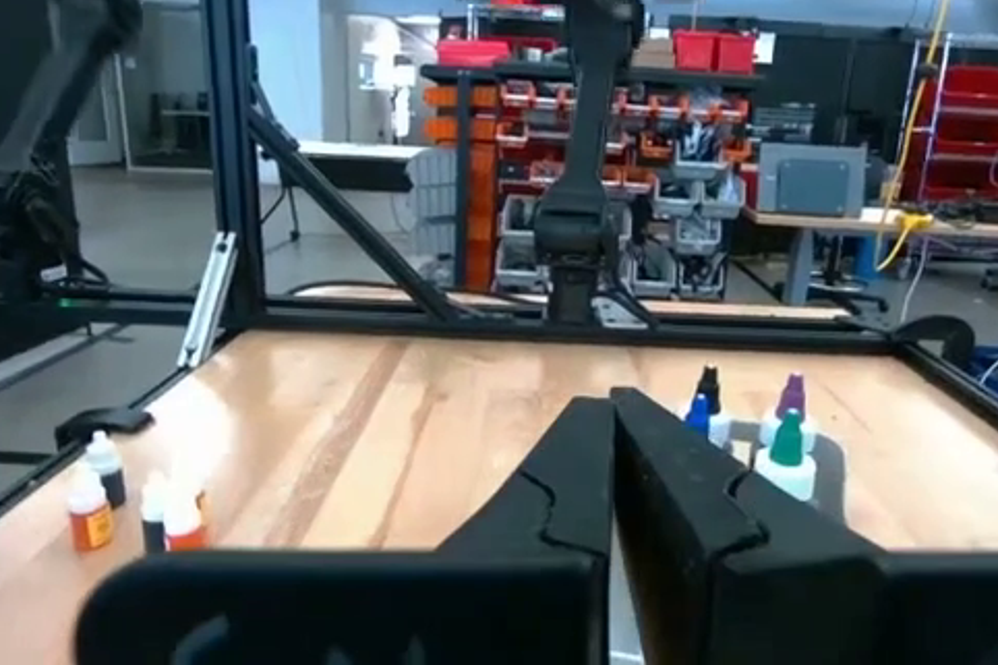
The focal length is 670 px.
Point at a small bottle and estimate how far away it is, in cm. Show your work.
Pixel: (87, 500)
Opposite edges: (84, 464), (95, 548)
Apparent size = √((95 − 84)² + (548 − 464)²) = 85 px
Actual size ≈ 4.7 cm
Distance from the camera = focal length × actual size ÷ apparent size = 670 × 4.7 ÷ 85 = 37.0 cm
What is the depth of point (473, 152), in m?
2.498
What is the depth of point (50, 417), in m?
2.226
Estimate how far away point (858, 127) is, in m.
3.695
